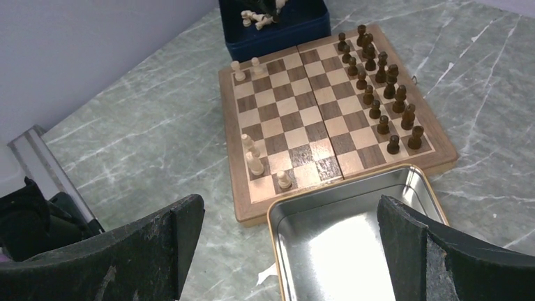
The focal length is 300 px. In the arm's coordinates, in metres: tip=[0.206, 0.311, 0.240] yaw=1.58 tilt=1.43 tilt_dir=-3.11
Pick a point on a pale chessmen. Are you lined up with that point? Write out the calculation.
Pale chessmen: pixel (239, 73)
Where the gripper would land, going straight down: (329, 288)
Error right in the image: about -0.127 m
Error up in the image: about 0.327 m
Image right, in the arm's axes = (cos(yaw), sin(yaw)) = (cos(1.58), sin(1.58)) = (-0.009, 1.000)
Image up, in the arm's axes = (-sin(yaw), cos(yaw)) = (-1.000, -0.009)
Move = error right * image right + error up * image up = -0.127 * (-0.009, 1.000) + 0.327 * (-1.000, -0.009) = (-0.326, -0.130) m
Goal = tip + move = (0.206, 0.311) + (-0.326, -0.130) = (-0.120, 0.181) m
Length of the move = sqrt((-0.326)^2 + (-0.130)^2) = 0.351 m
Lined up (within 0.02 m)? 0.351 >= 0.02, so no
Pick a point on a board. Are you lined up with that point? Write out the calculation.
Board: pixel (296, 106)
Where the gripper would land, going straight down: (329, 288)
Error right in the image: about -0.034 m
Error up in the image: about 0.252 m
Image right, in the arm's axes = (cos(yaw), sin(yaw)) = (cos(1.58), sin(1.58)) = (-0.009, 1.000)
Image up, in the arm's axes = (-sin(yaw), cos(yaw)) = (-1.000, -0.009)
Move = error right * image right + error up * image up = -0.034 * (-0.009, 1.000) + 0.252 * (-1.000, -0.009) = (-0.252, -0.036) m
Goal = tip + move = (0.206, 0.311) + (-0.252, -0.036) = (-0.046, 0.275) m
Length of the move = sqrt((-0.252)^2 + (-0.036)^2) = 0.255 m
Lined up (within 0.02 m)? 0.255 >= 0.02, so no
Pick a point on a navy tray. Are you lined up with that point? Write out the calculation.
Navy tray: pixel (303, 27)
Where the gripper would land, going straight down: (329, 288)
Error right in the image: about -0.018 m
Error up in the image: about 0.398 m
Image right, in the arm's axes = (cos(yaw), sin(yaw)) = (cos(1.58), sin(1.58)) = (-0.009, 1.000)
Image up, in the arm's axes = (-sin(yaw), cos(yaw)) = (-1.000, -0.009)
Move = error right * image right + error up * image up = -0.018 * (-0.009, 1.000) + 0.398 * (-1.000, -0.009) = (-0.398, -0.022) m
Goal = tip + move = (0.206, 0.311) + (-0.398, -0.022) = (-0.192, 0.289) m
Length of the move = sqrt((-0.398)^2 + (-0.022)^2) = 0.399 m
Lined up (within 0.02 m)? 0.399 >= 0.02, so no
